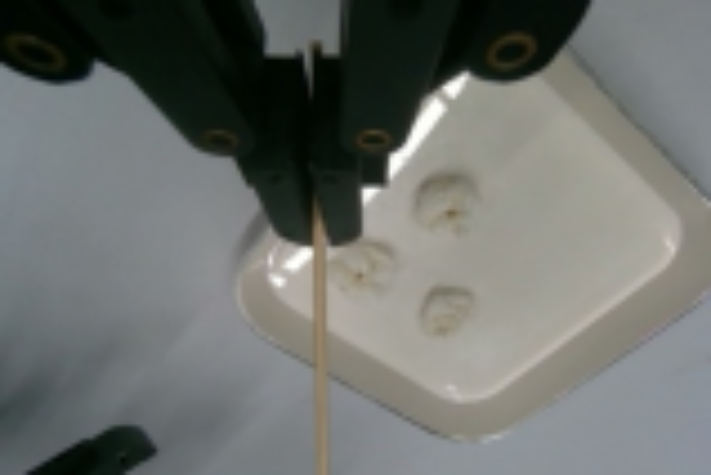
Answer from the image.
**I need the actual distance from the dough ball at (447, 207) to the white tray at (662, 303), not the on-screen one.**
102 millimeters

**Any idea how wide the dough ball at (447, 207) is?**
22 millimeters

